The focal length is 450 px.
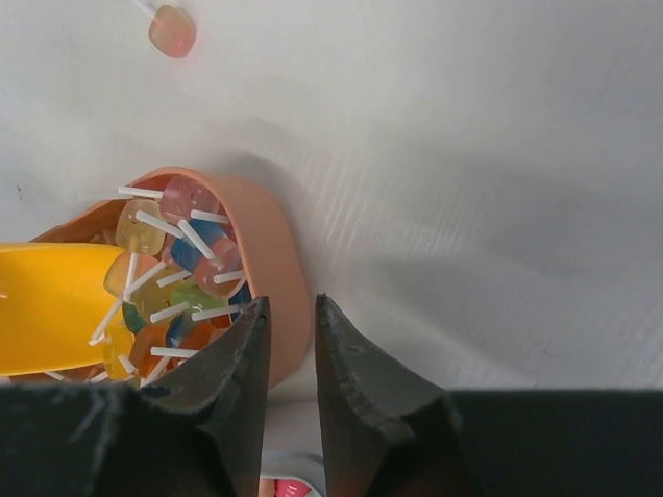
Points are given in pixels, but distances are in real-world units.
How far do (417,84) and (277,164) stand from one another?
68 millimetres

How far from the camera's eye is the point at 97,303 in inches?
7.65

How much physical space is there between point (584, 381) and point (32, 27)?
0.36m

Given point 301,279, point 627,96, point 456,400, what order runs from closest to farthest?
point 456,400
point 627,96
point 301,279

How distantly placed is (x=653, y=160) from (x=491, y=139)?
0.05 metres

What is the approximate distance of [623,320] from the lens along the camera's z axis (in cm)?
14.7

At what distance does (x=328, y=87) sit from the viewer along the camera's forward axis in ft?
0.61

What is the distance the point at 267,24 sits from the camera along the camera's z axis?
19.8cm

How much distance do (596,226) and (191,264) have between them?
0.14 m

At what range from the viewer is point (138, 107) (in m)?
0.24

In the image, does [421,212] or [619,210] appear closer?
[619,210]

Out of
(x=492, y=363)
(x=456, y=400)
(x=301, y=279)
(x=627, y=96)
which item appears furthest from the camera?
(x=301, y=279)

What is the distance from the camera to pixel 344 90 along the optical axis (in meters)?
0.18

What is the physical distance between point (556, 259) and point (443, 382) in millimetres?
60

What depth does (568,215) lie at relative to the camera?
152 mm

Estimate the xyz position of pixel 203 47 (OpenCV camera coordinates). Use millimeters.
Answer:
(-63, -98, 215)

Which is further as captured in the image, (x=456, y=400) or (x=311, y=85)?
(x=311, y=85)

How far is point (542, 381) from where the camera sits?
15.8 centimetres

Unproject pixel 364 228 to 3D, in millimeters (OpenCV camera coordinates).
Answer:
(13, -8, 184)

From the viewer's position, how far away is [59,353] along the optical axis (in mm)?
191

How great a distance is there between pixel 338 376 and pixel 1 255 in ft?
0.56

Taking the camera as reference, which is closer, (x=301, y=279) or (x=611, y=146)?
(x=611, y=146)

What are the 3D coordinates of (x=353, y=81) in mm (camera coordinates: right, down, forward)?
(9, -67, 182)
